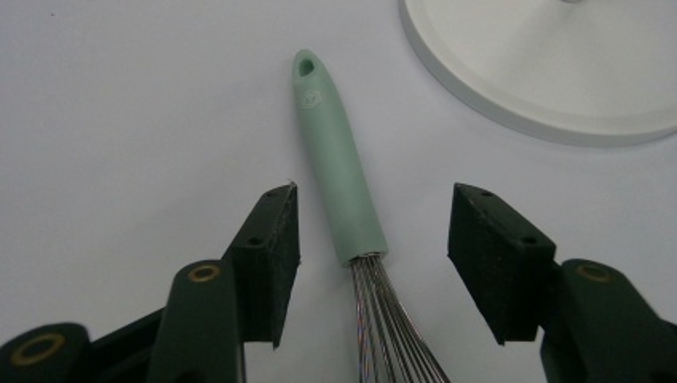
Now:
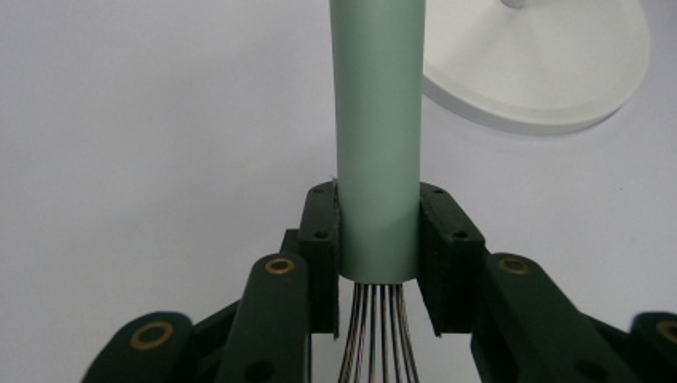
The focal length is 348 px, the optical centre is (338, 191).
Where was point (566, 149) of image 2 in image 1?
[639, 161]
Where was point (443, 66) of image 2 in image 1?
[483, 70]
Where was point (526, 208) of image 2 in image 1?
[590, 232]
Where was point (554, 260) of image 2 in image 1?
hidden
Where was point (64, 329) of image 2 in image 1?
hidden
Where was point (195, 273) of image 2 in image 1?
hidden
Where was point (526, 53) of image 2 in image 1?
[586, 53]
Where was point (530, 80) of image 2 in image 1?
[592, 84]
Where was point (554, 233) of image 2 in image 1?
[627, 262]
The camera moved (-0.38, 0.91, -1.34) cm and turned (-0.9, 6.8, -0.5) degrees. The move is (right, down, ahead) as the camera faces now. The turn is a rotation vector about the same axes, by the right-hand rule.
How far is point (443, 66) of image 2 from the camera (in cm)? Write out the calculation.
Match in image 1: (483, 70)
Lens distortion: small
Corrected for the turn = (483, 70) rotated by (0.9, -6.8, 0.5) degrees = (438, 70)
Disparity in x = 438 - 443 = -5 px, too small to triangulate
Estimated depth ≈ 21.6 cm
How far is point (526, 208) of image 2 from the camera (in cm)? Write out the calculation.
Match in image 1: (590, 232)
Lens distortion: small
Corrected for the turn = (590, 232) rotated by (0.9, -6.8, 0.5) degrees = (531, 226)
Disparity in y = 226 - 208 = 18 px
Pixels from centre = 226 - 191 = 35 px
Depth = (focal length * move down - pixels from centre * move ahead) / disparity = (348 * 0.91 - 35 * (-1.34)) / 18 = (316.68 - (-46.9)) / 18 = 363.58 / 18 = 20.2 cm
